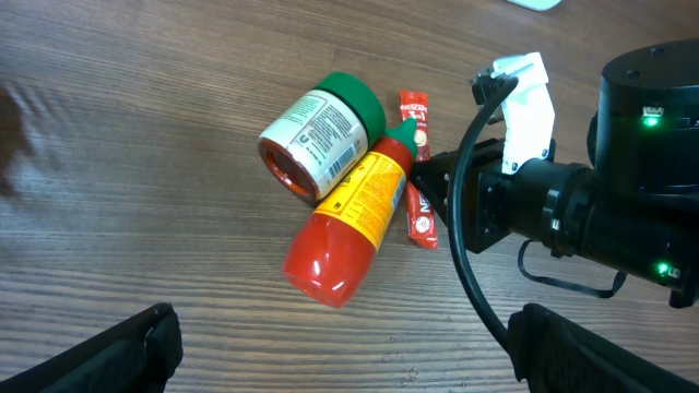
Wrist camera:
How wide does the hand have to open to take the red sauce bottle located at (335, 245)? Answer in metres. Around 0.048 m
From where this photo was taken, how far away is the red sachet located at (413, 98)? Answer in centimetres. Around 34.7 cm
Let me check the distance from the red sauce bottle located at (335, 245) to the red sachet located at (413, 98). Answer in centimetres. Around 18.0 cm
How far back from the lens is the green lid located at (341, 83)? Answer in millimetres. Around 265 mm
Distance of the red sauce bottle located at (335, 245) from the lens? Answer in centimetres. Around 24.5 cm
